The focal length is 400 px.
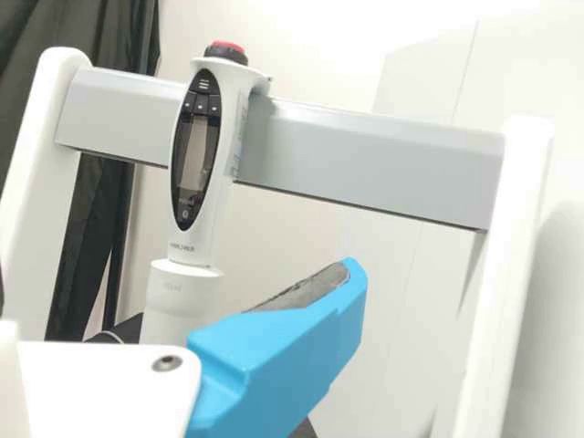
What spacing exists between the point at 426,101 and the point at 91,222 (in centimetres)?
103.5

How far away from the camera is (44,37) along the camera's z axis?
0.871 m

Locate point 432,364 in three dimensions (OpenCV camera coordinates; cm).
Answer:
(10.1, 10.8, 29.5)

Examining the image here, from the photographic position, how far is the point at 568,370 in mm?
210

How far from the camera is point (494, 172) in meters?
0.200

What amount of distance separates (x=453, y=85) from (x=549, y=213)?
143 mm

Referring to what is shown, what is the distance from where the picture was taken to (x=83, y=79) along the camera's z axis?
0.242 metres

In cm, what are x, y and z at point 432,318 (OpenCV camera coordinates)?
(10.4, 7.7, 30.5)

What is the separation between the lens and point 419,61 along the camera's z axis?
0.383 metres

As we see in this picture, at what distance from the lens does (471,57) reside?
31.4cm

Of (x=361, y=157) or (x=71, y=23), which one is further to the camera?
(x=71, y=23)

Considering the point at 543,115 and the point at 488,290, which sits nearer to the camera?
the point at 488,290

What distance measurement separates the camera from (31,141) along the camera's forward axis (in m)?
0.234

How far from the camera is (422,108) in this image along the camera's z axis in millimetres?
367

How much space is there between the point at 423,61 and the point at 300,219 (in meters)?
0.657

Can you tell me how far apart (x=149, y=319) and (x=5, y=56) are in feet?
2.992

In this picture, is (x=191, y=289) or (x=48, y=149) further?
(x=48, y=149)
